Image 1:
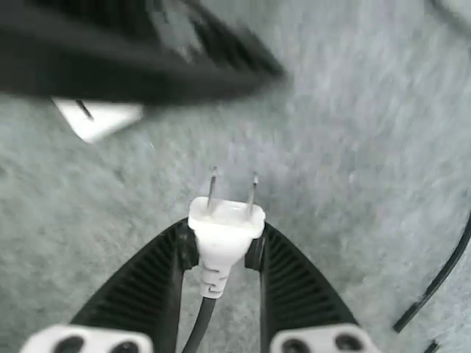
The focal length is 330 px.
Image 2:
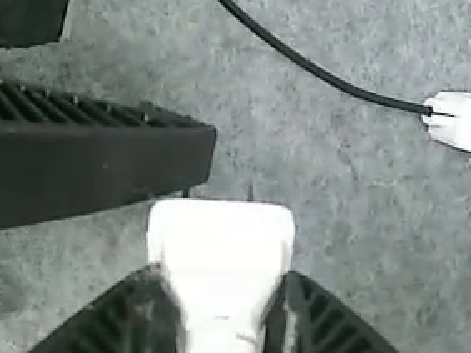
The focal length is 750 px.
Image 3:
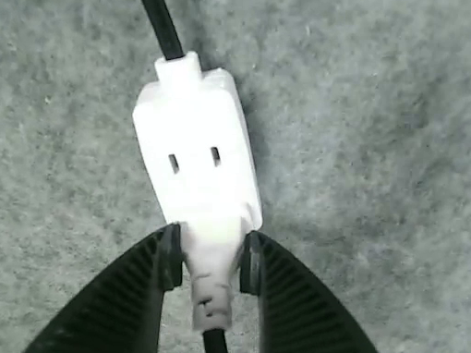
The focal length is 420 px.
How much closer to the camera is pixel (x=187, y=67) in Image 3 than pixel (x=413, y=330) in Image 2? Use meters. 0.194 m
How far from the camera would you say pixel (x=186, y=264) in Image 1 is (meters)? 0.114 m
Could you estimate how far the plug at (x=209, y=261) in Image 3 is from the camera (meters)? 0.116 m
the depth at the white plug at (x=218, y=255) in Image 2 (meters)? 0.123 m
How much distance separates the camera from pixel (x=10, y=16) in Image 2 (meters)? 0.171 m
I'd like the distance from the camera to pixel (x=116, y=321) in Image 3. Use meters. 0.089 m
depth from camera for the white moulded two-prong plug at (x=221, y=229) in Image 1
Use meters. 0.116 m
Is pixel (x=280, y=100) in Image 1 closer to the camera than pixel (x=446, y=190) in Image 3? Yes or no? no
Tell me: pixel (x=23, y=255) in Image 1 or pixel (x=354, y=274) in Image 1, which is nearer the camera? pixel (x=23, y=255) in Image 1
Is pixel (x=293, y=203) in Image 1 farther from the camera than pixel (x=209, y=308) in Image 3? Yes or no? yes
